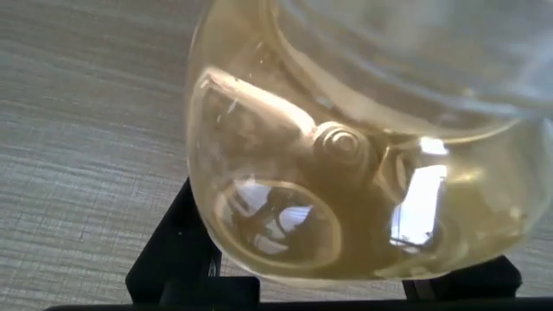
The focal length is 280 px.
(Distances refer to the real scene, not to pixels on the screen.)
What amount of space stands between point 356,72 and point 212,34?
0.104m

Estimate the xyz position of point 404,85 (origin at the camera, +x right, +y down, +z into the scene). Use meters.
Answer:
(0.094, -0.049, 0.204)

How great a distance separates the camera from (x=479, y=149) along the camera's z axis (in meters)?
0.195

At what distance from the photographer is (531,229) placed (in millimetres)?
189

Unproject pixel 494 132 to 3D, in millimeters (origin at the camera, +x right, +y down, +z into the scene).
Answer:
(159, -15, 203)

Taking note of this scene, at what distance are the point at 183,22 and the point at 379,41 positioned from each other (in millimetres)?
149

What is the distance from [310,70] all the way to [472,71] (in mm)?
136

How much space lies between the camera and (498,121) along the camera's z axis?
207mm

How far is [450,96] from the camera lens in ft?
0.683

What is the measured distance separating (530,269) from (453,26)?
190mm

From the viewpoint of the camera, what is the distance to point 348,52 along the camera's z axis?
20.7cm

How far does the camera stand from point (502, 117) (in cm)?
20.9

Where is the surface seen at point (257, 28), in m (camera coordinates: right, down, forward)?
(-0.013, -0.086, 0.192)

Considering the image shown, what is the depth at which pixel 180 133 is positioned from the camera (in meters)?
0.177

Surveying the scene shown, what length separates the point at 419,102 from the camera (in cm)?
20.1

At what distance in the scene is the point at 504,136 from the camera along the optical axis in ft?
0.667

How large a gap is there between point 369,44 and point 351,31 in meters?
0.017

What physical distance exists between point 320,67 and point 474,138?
12.1cm
